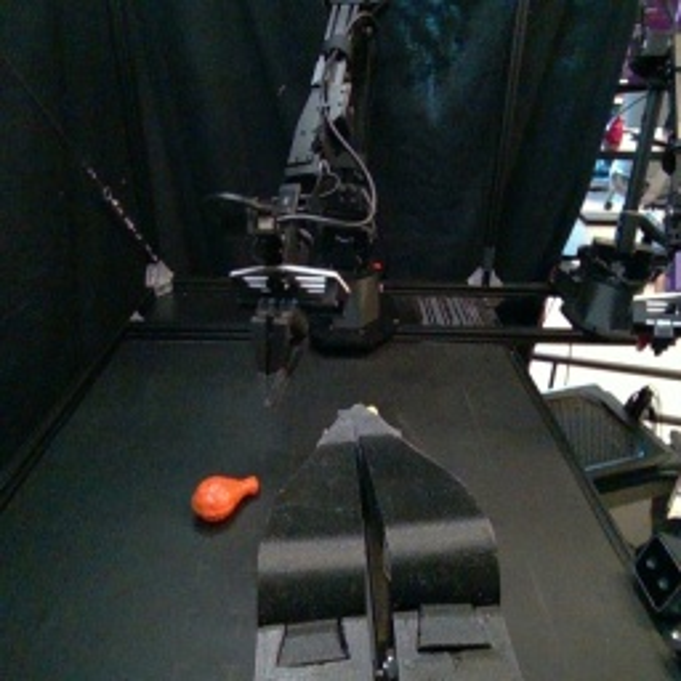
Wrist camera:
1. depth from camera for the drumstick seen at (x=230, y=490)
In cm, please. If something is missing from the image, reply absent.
50.5 cm
